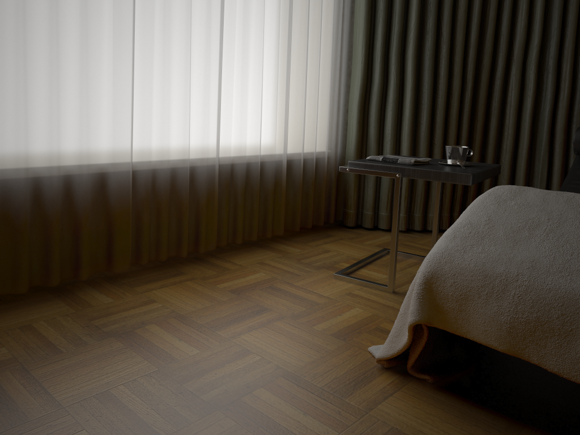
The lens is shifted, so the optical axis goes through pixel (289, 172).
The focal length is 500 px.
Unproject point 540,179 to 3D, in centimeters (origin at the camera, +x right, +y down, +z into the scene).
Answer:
(154, 4, 309)

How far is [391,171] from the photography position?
6.63 feet

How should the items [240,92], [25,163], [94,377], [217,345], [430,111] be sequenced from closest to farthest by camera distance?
[94,377] → [217,345] → [25,163] → [240,92] → [430,111]

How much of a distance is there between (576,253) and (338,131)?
189cm

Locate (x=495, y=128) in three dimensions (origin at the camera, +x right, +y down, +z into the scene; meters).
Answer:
(1.27, -0.27, 3.10)

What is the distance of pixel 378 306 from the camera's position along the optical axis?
1.89 meters

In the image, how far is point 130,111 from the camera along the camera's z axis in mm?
2002

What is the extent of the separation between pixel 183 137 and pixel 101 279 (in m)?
0.68

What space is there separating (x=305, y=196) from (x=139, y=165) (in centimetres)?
110

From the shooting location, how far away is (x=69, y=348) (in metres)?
1.48

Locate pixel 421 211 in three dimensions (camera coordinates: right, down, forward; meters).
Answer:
(0.80, 0.24, 3.05)

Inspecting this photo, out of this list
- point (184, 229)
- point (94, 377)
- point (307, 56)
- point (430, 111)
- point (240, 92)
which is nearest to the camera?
point (94, 377)

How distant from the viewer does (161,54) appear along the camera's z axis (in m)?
2.10

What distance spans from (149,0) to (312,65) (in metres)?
1.06

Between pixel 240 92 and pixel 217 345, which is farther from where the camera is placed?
pixel 240 92

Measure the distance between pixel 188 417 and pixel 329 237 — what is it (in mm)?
1796

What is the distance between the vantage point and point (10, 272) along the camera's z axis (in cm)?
175

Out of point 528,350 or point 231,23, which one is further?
point 231,23

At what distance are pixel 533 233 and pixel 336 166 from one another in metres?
1.76

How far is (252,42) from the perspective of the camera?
8.11 ft

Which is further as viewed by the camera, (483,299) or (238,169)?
(238,169)

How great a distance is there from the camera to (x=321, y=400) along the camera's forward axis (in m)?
1.27

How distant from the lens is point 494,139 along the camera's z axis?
10.2 feet
